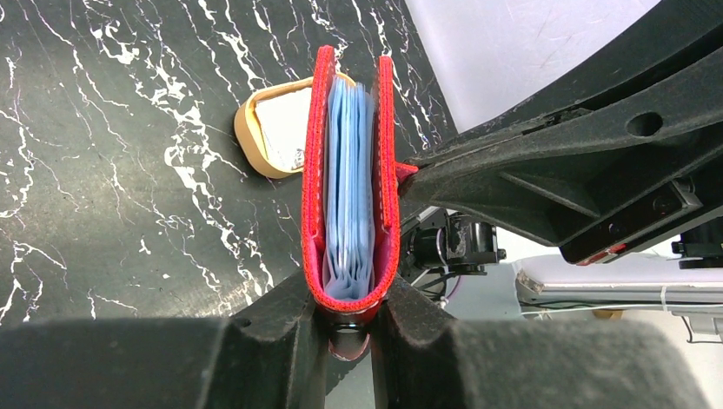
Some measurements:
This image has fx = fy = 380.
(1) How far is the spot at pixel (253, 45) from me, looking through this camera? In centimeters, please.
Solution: 47.8 cm
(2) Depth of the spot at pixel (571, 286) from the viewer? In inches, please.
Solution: 29.8 in
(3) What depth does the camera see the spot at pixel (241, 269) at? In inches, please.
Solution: 16.4 in
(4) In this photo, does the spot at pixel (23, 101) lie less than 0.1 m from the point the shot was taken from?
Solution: no
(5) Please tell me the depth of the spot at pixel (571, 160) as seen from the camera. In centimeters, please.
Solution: 13.9 cm
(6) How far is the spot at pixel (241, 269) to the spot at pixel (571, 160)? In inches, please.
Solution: 14.2 in
